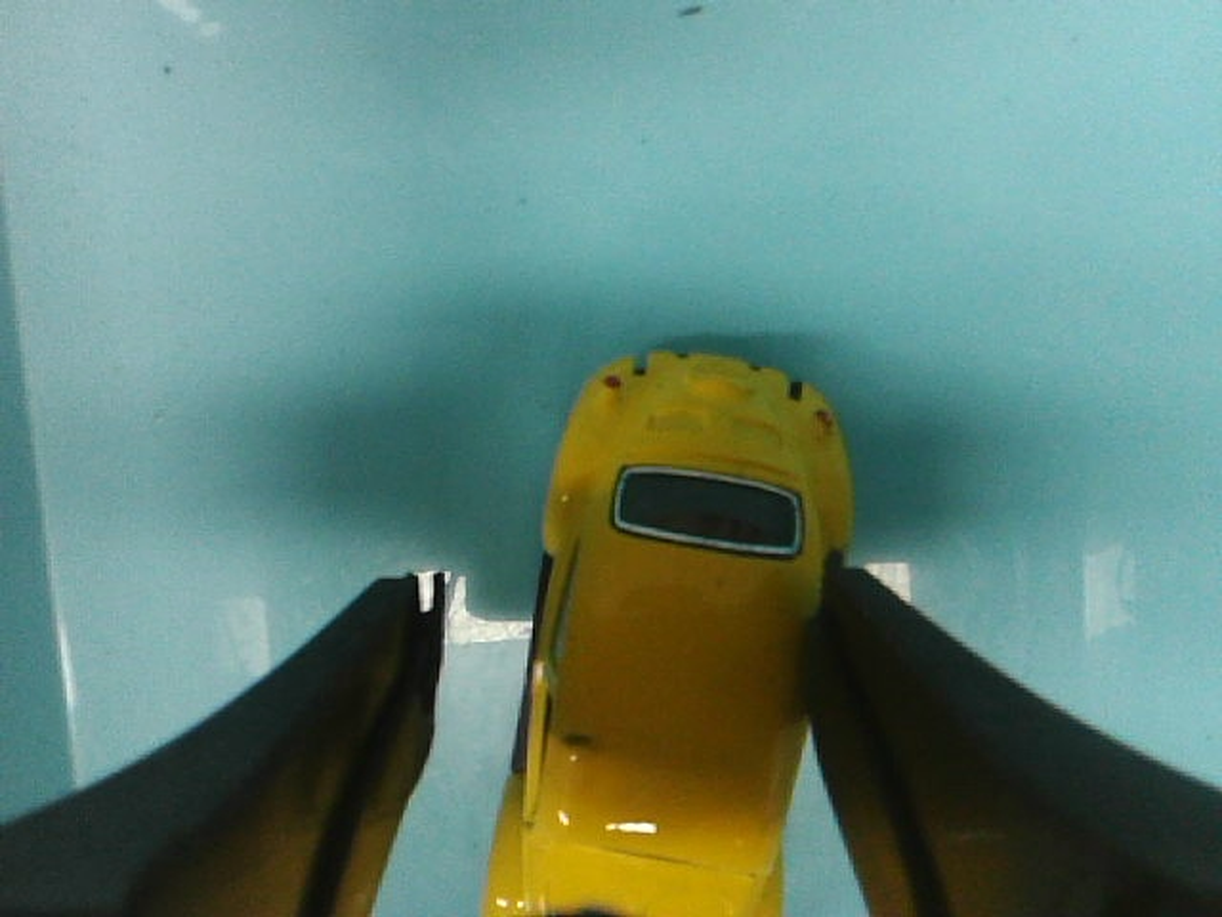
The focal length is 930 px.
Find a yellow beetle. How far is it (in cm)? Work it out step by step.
Position in the image: (697, 516)
Edges: (535, 624), (797, 665)
Size in pixels = √((797 − 535)² + (665 − 624)²) = 265 px
Real size ≈ 3.4 cm
Depth = focal length × real size ÷ size in pixels = 930 × 3.4 ÷ 265 = 11.9 cm
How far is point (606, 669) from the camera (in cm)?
11.4
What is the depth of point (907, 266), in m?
0.160
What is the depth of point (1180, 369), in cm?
16.1
